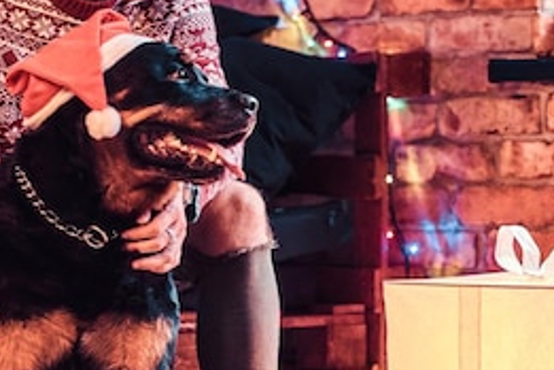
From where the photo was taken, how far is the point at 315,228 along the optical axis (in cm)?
694

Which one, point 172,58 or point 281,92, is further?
point 281,92

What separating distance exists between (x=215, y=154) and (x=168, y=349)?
1.10ft

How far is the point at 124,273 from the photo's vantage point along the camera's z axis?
17.5ft

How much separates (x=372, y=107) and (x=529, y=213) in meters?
0.37

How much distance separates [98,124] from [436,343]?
0.72 meters

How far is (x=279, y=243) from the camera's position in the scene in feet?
22.3

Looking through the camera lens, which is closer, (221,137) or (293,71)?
(221,137)

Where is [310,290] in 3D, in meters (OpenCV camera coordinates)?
(0.06, 0.20, 7.17)

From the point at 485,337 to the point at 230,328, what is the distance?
1.59 feet

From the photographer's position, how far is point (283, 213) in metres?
6.88

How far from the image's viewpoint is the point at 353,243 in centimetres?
710

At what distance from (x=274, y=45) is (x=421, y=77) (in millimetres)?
277

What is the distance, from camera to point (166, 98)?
5.21m

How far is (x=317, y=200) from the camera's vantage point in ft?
23.3

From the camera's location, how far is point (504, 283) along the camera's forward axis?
550 centimetres

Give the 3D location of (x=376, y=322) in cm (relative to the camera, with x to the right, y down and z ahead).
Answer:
(18, 25, 700)

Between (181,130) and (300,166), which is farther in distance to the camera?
(300,166)

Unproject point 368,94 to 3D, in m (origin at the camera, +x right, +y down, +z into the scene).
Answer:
(0.17, -0.16, 7.03)

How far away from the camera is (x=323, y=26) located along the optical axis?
729 cm

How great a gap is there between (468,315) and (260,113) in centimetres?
121
